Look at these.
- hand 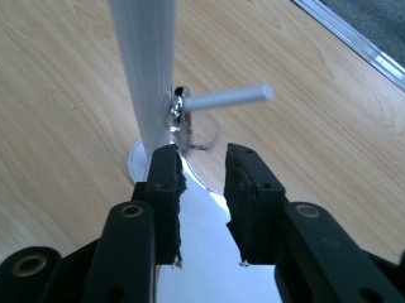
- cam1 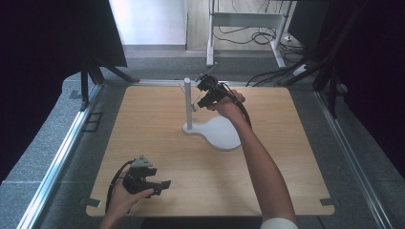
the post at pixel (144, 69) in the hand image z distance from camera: 4.1 in
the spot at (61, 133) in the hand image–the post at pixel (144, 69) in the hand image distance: 8.2 in
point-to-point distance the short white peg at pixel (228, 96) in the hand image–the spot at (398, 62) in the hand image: 50.6 in
